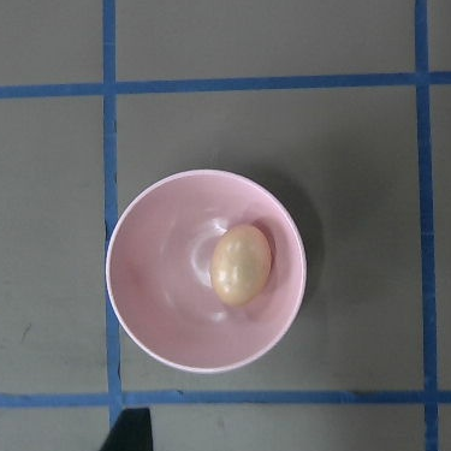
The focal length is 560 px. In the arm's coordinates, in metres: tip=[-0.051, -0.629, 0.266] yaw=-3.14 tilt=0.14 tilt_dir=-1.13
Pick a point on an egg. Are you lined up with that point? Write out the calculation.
Egg: pixel (241, 263)
Where the gripper would land: (312, 303)
Gap right in the picture: about -0.050 m
Gap up in the picture: about 0.032 m
Picture right, in the arm's axes = (cos(yaw), sin(yaw)) = (cos(-3.14), sin(-3.14)) = (-1.000, -0.002)
Picture up, in the arm's axes = (-sin(yaw), cos(yaw)) = (0.002, -1.000)
Move = gap right * picture right + gap up * picture up = -0.050 * (-1.000, -0.002) + 0.032 * (0.002, -1.000) = (0.050, -0.032) m
New position = tip + move = (-0.051, -0.629) + (0.050, -0.032) = (-0.001, -0.661) m
Distance to move = sqrt(0.050^2 + (-0.032)^2) = 0.059 m
Lined up (within 0.02 m)? 0.059 >= 0.02, so no
